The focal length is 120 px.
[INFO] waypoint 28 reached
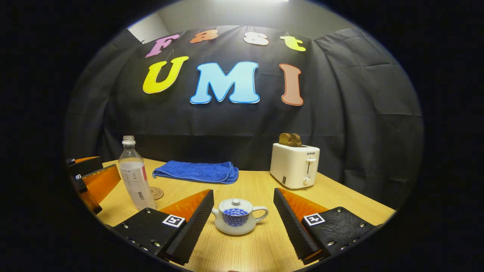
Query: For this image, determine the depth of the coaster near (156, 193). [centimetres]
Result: 25.1 cm
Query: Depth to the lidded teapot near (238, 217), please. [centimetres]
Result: 15.2 cm
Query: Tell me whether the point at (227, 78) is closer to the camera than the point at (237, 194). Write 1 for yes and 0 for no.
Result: 0
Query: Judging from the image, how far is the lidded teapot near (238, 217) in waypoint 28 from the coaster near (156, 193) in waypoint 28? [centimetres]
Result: 26.9 cm
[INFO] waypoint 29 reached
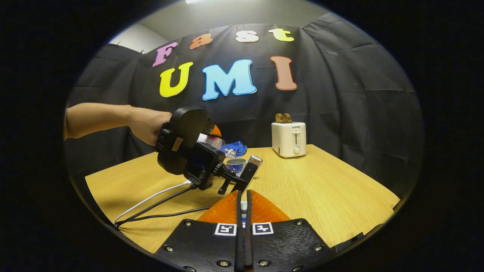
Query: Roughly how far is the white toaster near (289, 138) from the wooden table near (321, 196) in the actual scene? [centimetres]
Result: 31.0 cm
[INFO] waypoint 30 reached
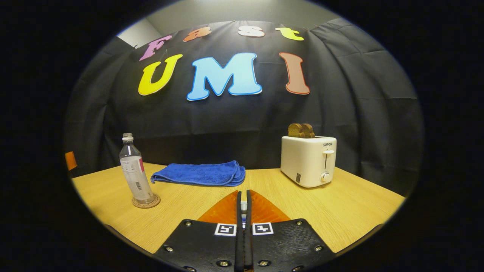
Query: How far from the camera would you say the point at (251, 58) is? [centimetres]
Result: 50.8 cm
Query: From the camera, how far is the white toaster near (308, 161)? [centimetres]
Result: 28.8 cm
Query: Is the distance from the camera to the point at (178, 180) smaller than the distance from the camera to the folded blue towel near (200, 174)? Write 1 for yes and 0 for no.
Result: 1
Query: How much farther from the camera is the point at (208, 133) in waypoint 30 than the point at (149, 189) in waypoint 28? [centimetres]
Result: 33.1 cm
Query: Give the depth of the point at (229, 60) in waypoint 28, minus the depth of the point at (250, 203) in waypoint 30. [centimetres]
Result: 46.9 cm
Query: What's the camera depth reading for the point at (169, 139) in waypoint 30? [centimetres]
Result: 51.9 cm
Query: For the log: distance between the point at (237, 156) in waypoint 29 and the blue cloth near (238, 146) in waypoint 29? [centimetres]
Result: 9.1 cm
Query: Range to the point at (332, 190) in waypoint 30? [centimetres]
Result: 24.6 cm
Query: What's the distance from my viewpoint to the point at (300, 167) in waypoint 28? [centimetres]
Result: 34.7 cm
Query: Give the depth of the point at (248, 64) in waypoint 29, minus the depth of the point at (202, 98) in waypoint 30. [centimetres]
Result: 16.7 cm
